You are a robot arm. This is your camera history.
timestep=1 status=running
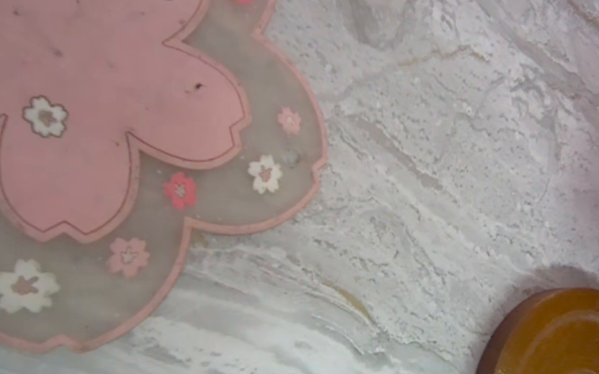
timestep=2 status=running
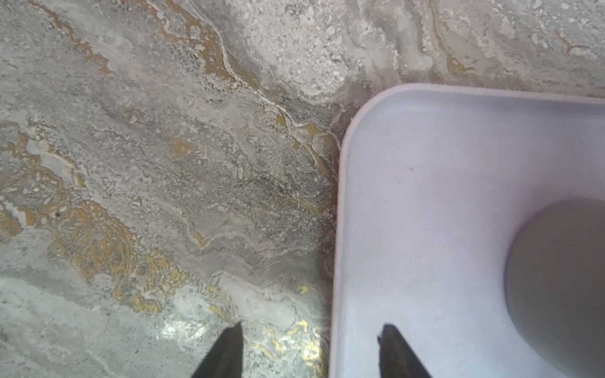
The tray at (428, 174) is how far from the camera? 15.4cm.
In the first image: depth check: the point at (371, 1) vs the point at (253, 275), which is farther The point at (371, 1).
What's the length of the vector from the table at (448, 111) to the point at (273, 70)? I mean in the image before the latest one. 7.4cm.
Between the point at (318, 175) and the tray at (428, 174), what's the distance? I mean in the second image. 5.3cm.
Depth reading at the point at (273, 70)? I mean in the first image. 18.3cm.
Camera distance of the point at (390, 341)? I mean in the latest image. 8.8cm.
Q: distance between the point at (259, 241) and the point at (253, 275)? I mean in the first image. 1.1cm.
